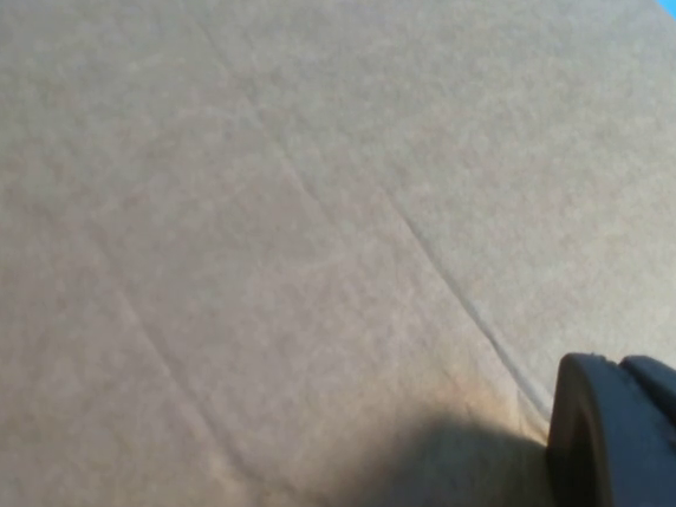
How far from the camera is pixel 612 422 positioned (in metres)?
0.092

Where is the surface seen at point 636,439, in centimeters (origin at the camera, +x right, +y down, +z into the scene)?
(3.7, 2.3, 8.9)

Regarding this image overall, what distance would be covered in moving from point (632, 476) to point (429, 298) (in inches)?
2.45

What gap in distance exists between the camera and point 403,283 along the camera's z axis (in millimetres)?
139

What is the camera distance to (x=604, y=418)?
0.093 metres

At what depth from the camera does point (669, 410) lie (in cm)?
9.7

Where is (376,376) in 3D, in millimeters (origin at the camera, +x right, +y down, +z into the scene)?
(7, 22, 128)

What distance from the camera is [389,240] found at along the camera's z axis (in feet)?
0.467

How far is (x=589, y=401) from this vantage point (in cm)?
9.8

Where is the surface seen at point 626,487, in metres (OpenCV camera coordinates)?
(0.031, 0.025, 0.077)

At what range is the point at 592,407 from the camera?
0.317ft

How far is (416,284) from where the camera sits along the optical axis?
0.139 metres

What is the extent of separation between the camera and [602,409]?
0.313 feet
